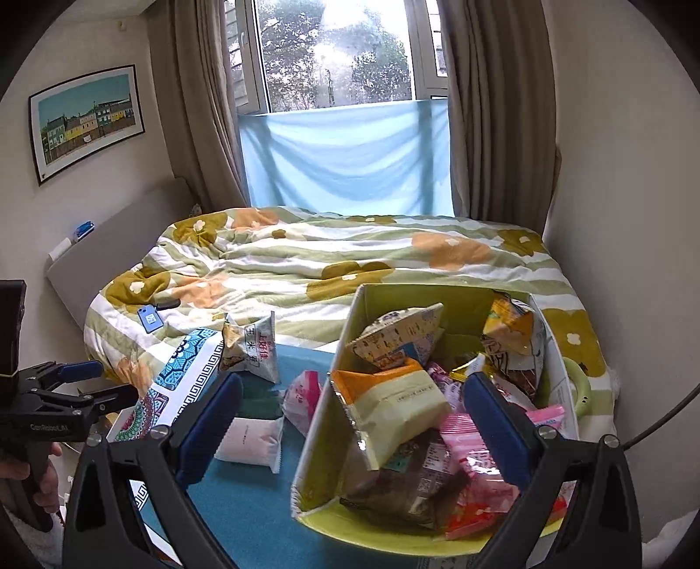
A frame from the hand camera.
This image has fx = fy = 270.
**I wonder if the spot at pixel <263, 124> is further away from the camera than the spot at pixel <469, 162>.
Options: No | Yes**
Yes

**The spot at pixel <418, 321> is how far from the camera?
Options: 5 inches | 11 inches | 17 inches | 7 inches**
11 inches

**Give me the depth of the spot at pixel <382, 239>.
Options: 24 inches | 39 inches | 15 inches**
39 inches

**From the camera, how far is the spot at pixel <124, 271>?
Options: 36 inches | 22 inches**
36 inches

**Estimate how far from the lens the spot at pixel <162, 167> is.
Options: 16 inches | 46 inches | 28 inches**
46 inches

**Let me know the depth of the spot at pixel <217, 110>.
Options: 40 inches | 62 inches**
40 inches

